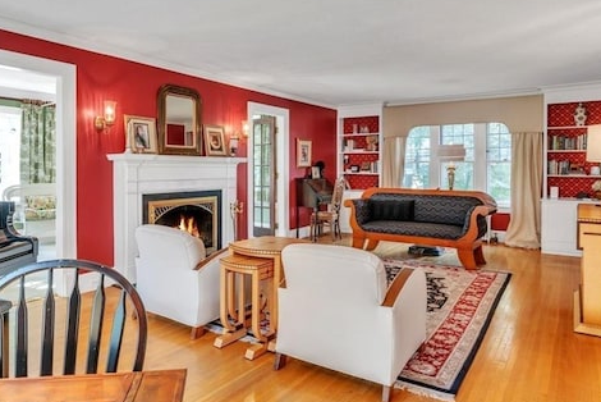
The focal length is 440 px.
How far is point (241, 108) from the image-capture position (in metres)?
6.08

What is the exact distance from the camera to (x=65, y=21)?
3.39 m

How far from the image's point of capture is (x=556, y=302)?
4.23 m

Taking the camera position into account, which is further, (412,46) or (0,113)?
(0,113)

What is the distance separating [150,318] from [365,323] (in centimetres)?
203

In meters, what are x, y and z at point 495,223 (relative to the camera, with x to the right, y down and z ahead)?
(3.10, 0.34, 7.35)

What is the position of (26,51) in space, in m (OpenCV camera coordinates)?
(-2.33, -1.26, 3.54)

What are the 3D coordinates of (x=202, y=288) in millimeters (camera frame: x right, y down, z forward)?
(-711, 628, 3207)

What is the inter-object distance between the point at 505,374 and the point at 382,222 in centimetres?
360

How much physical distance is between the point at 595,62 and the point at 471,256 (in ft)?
8.36

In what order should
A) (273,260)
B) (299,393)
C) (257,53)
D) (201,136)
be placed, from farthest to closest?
(201,136) > (257,53) > (273,260) > (299,393)

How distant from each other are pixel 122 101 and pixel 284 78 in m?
2.23

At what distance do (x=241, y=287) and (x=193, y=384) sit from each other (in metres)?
0.77

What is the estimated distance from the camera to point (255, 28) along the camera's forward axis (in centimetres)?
368

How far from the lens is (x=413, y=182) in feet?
26.3

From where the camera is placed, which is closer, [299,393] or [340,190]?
[299,393]

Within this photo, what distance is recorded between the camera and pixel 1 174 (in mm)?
6579

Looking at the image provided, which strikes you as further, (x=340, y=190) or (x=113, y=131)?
(x=340, y=190)

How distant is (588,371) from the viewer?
9.38 ft

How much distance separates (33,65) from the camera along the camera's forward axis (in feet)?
11.8

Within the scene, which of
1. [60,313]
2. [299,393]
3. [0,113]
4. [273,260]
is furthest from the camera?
[0,113]

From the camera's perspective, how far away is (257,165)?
24.4 ft

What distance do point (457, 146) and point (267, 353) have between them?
438cm
